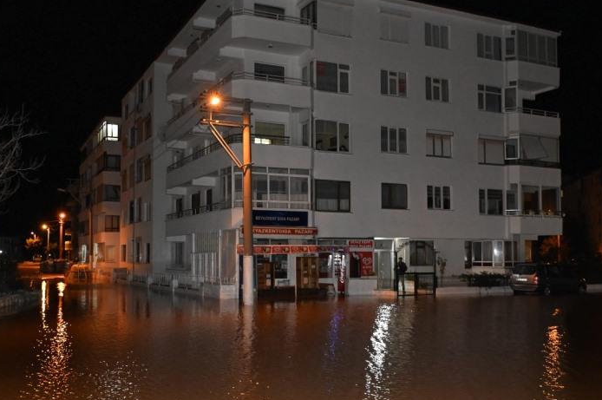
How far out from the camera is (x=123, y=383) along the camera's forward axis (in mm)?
10434

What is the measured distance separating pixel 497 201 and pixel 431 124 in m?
6.58

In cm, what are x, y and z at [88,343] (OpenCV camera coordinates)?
(-506, 340, 1504)

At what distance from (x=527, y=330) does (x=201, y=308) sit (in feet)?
40.1

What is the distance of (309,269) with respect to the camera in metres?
30.1

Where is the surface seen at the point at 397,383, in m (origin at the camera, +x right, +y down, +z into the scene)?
(1.60, 3.03, 10.71)

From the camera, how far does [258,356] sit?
1326cm

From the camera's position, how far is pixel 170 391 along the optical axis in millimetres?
9851

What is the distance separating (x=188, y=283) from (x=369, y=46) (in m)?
16.8

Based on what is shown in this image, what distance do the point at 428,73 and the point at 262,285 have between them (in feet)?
55.0

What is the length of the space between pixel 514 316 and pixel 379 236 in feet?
49.7

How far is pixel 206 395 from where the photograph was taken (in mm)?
9649

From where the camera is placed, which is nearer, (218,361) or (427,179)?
(218,361)

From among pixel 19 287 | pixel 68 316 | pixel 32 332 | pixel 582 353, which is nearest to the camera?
pixel 582 353

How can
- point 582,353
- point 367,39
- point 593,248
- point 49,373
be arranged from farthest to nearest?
point 593,248, point 367,39, point 582,353, point 49,373

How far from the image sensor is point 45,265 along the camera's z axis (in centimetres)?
6264

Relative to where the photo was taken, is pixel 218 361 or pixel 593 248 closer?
pixel 218 361

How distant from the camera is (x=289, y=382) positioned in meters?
10.7

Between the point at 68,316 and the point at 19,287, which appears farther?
the point at 19,287

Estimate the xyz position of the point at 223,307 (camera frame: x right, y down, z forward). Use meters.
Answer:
(-3.06, 4.23, 25.27)

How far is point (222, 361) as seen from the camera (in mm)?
12617

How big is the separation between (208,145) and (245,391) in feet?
97.9

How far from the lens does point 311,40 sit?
3550 centimetres
